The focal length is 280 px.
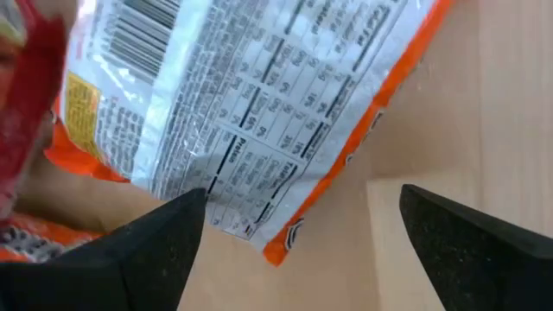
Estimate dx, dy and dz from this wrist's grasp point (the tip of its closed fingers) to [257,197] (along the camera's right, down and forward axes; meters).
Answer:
(-0.018, -0.003, -0.005)

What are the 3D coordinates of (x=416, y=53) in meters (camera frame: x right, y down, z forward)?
(0.042, -0.031, 0.084)

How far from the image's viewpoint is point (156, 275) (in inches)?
2.83

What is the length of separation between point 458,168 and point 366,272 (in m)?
0.063

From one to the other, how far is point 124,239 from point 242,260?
0.284ft

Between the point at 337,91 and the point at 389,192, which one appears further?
the point at 389,192

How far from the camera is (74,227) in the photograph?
0.154 meters

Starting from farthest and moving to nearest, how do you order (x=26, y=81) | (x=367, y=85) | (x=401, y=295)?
(x=401, y=295) → (x=26, y=81) → (x=367, y=85)

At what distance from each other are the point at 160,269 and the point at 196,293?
3.68 inches

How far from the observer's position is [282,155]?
9.6 cm

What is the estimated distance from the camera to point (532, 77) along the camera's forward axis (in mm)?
103

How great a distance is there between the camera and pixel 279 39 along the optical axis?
8.1cm

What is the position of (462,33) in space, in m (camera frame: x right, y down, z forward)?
(0.069, -0.045, 0.102)

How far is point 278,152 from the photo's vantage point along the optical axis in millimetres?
95

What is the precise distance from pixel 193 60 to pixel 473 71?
101mm

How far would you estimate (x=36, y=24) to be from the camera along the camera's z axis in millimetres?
112

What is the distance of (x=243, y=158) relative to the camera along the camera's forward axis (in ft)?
0.316

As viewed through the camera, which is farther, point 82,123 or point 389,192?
point 389,192

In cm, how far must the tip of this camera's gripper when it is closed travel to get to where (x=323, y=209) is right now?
2.4

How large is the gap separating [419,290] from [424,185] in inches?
2.13

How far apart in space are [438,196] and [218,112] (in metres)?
0.078

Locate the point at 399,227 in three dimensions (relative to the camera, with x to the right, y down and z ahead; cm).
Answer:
(5.5, 3.2, 12.6)

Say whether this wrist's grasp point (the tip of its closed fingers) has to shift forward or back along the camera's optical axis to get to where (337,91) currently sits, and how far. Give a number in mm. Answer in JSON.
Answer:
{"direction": "back", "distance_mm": 22}

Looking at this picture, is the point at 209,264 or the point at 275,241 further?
the point at 209,264

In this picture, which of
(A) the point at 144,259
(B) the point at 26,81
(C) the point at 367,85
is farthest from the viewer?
(B) the point at 26,81

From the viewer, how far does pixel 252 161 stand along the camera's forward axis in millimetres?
97

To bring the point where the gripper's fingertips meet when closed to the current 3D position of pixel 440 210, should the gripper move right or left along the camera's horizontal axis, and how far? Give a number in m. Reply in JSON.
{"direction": "right", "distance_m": 0.039}
